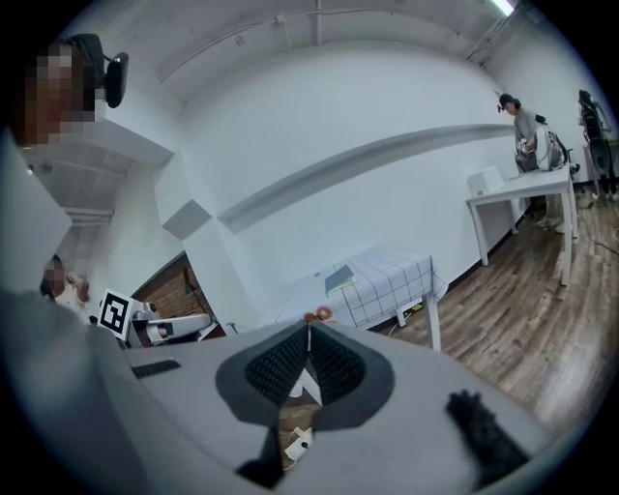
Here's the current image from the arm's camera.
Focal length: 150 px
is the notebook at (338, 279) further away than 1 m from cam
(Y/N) N
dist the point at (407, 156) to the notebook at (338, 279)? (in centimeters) My estimate is 121 cm.
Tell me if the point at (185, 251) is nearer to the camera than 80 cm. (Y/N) N
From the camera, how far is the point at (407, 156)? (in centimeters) 99 cm, roughly.
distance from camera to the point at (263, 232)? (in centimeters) Looks like 112 cm.
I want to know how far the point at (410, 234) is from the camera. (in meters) Looks like 1.06 m.
